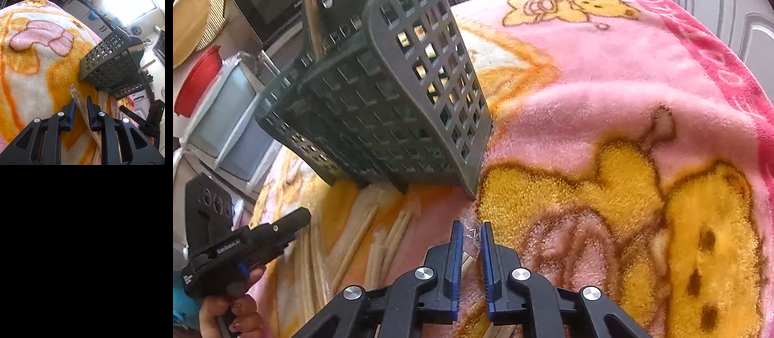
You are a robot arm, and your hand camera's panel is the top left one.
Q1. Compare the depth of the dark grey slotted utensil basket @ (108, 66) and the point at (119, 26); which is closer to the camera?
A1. the dark grey slotted utensil basket @ (108, 66)

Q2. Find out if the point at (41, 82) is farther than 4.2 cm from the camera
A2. yes

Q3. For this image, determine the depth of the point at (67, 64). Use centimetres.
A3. roughly 14.9 cm

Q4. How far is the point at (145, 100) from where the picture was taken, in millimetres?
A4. roughly 518 mm

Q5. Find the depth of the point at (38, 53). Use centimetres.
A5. roughly 10.9 cm

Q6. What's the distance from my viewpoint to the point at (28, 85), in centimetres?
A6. roughly 8.3 cm

